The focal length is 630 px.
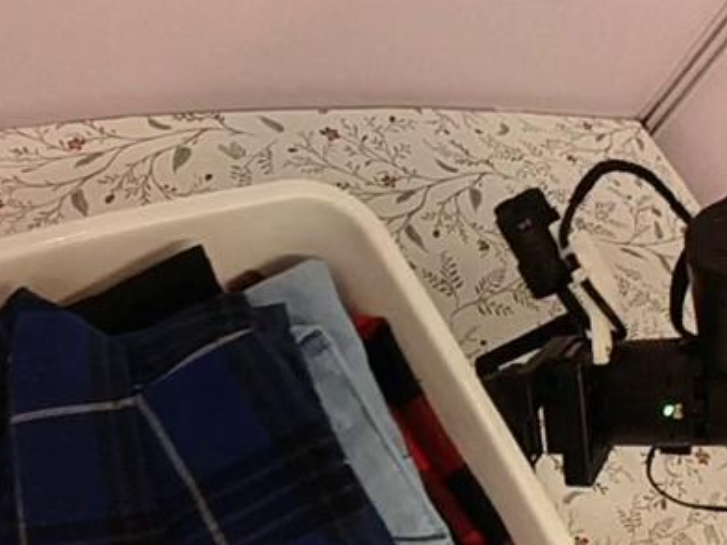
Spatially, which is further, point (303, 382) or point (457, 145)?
point (457, 145)

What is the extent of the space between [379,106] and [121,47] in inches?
11.38

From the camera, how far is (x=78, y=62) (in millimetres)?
482

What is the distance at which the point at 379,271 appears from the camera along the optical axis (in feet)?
1.049

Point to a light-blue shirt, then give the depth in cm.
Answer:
(353, 379), 29.1 cm

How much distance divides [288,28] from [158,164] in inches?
6.58

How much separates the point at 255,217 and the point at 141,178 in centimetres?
23.2

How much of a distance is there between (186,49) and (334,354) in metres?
0.354

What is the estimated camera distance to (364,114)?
639 millimetres

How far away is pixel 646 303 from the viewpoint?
0.612 m

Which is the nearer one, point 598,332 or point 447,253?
point 598,332

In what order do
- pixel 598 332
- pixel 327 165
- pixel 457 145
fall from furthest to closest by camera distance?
1. pixel 457 145
2. pixel 327 165
3. pixel 598 332

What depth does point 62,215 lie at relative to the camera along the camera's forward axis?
45.9 cm

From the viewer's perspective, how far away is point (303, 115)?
0.609 meters

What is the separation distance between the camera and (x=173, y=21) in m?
0.491

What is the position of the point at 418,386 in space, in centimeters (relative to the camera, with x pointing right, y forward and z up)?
(2.7, 30.4, -5.6)

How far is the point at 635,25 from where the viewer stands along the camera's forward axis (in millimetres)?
689

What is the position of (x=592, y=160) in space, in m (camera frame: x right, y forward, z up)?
(0.279, 0.734, 0.141)
